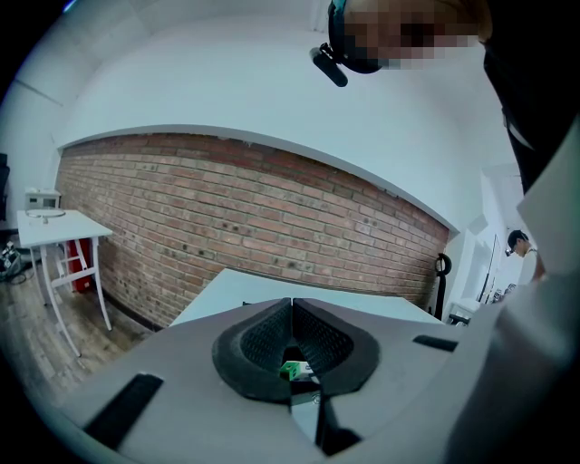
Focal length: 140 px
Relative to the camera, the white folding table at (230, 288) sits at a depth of 486 mm.
